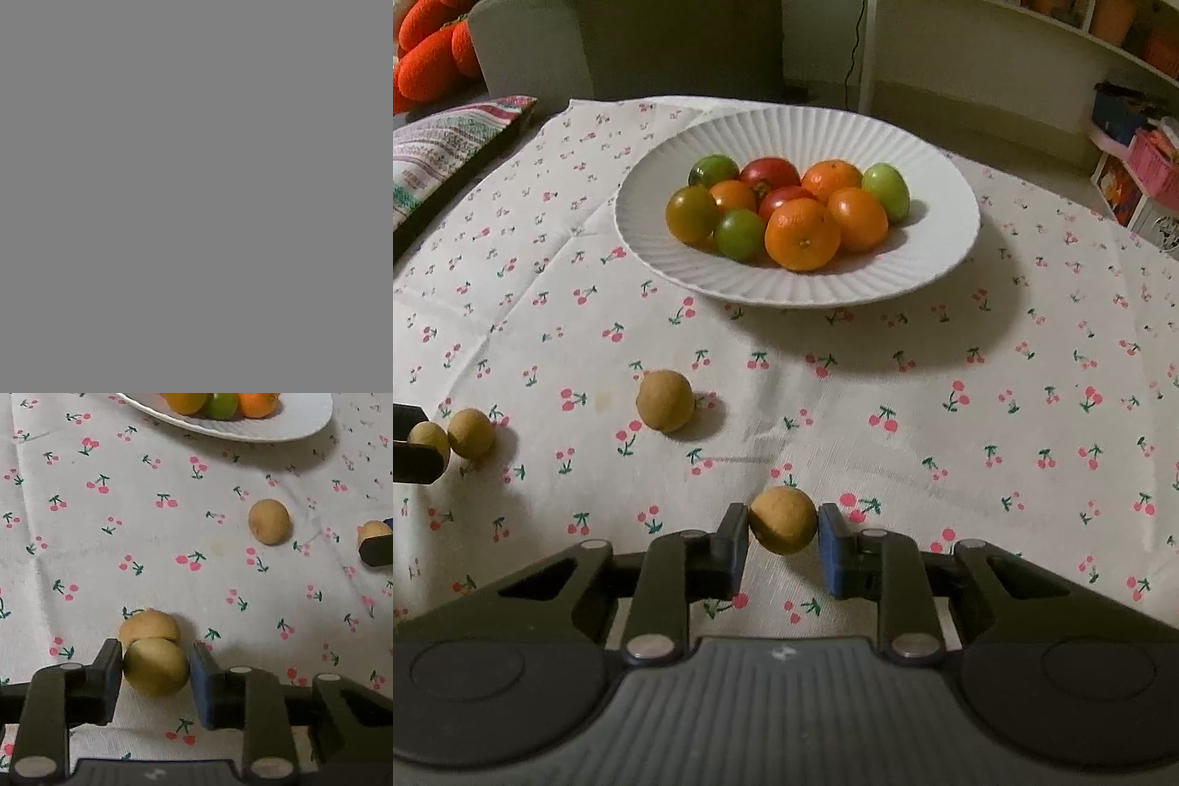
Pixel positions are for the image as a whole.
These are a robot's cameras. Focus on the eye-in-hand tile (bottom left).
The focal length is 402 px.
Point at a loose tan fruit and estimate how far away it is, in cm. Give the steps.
Pixel: (268, 522)
Opposite edges: (260, 499), (279, 544)
Span in pixels = √((279 − 260)² + (544 − 499)²) = 49 px
Actual span ≈ 3.0 cm
Distance = focal length × actual span ÷ span in pixels = 402 × 3.0 ÷ 49 = 24.6 cm
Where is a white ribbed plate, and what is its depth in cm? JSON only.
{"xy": [302, 422], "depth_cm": 27.3}
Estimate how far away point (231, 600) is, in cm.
22.1
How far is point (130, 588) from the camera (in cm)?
21.3
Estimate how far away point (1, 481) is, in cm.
23.6
